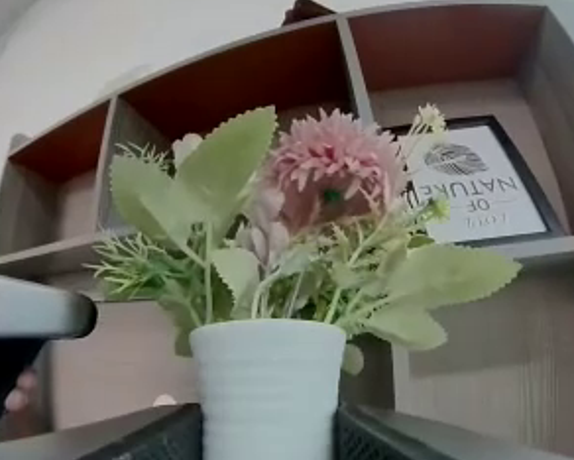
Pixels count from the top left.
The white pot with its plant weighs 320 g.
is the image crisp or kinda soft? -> It's a bit soft, with fine detail smeared.
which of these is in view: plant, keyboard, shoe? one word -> Plant
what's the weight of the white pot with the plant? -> It weighs 320 g.
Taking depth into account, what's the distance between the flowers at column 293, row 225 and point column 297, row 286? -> ~2.2 centimetres
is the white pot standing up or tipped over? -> standing upright
